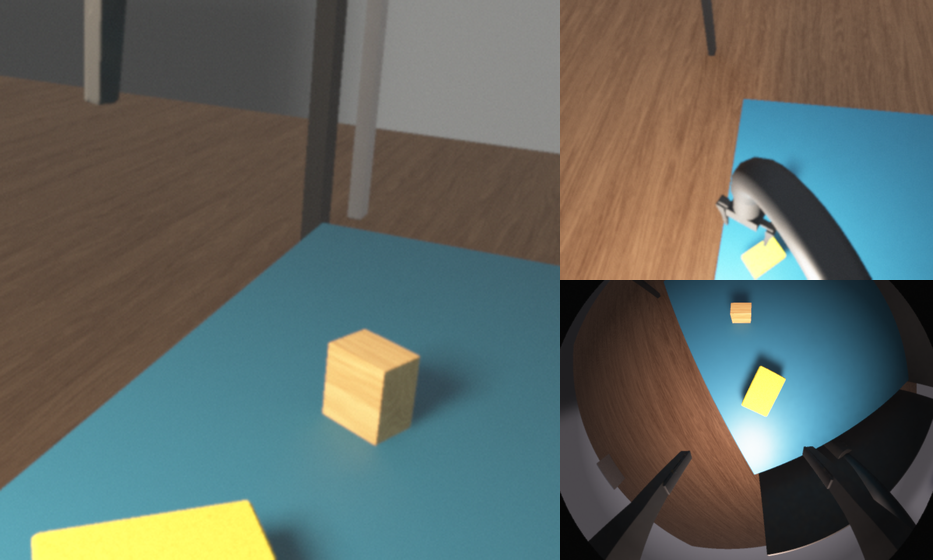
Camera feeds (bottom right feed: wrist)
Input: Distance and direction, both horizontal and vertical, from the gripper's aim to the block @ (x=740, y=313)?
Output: left 10 mm, up 211 mm
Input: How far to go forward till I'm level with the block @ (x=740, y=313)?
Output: 172 mm
